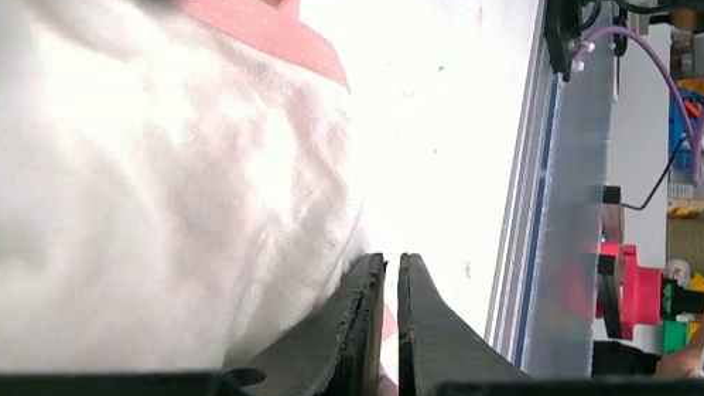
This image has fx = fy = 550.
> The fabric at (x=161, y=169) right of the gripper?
No.
